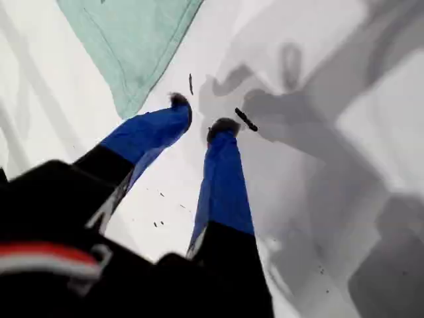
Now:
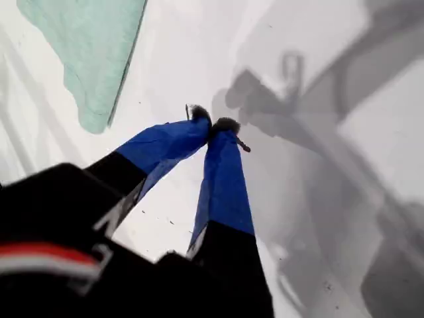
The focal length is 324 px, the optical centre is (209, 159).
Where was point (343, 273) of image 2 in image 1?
[334, 265]
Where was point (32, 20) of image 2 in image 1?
out of view
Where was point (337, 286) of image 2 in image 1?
[328, 277]
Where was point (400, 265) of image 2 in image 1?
[391, 261]
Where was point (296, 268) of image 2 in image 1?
[287, 259]
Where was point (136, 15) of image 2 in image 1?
out of view
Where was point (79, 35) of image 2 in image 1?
out of view
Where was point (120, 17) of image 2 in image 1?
out of view
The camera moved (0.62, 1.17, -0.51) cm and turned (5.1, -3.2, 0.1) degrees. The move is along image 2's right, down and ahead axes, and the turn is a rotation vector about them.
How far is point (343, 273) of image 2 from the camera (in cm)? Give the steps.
Match in image 1: (334, 265)
Lens distortion: small
Corrected for the turn = (334, 265) rotated by (-5.1, 3.2, -0.1) degrees = (360, 301)
Shift in y = 301 - 273 = 28 px
Pixels from centre = 301 - 159 = 142 px
Depth = (focal length * move down - pixels from centre * move ahead) / shift = (324 * 1.17 - 142 * (-0.51)) / 28 = (379.08 - (-72.42)) / 28 = 451.5 / 28 = 16.1 cm
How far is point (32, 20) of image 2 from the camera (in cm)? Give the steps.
Match in image 1: out of view, so can't triangulate
Depth by eye ~ 36.2 cm
